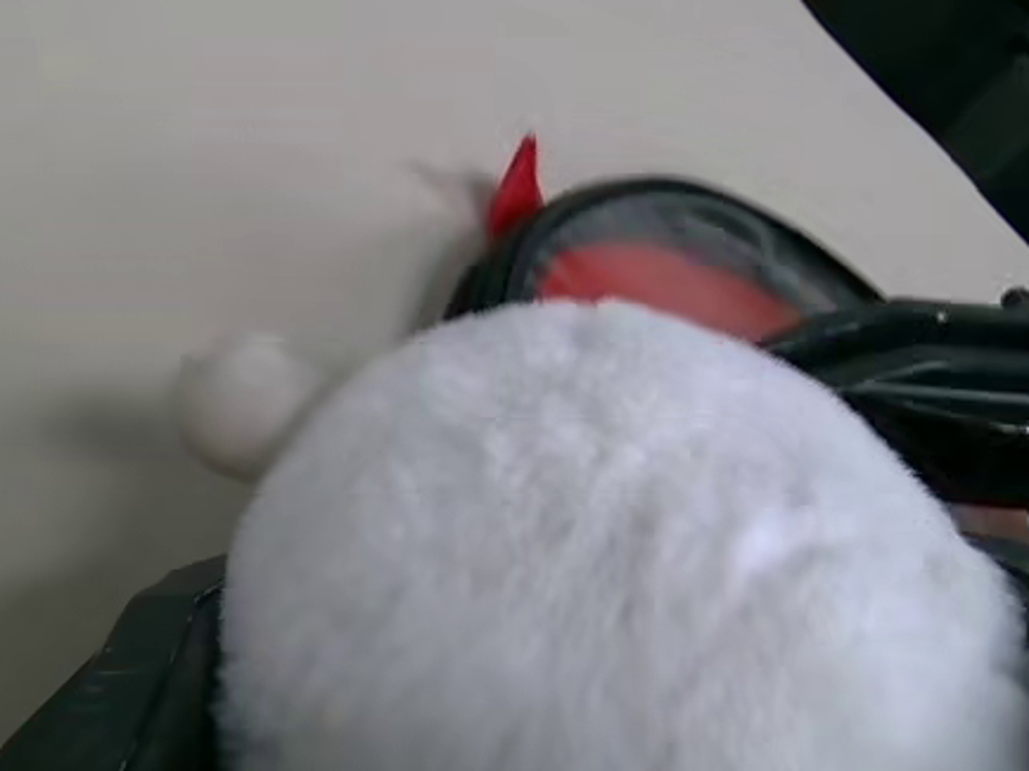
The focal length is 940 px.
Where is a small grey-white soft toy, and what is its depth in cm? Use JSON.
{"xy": [624, 679], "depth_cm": 6.5}
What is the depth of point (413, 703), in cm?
6.6
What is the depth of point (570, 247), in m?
0.186
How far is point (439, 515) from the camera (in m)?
0.070
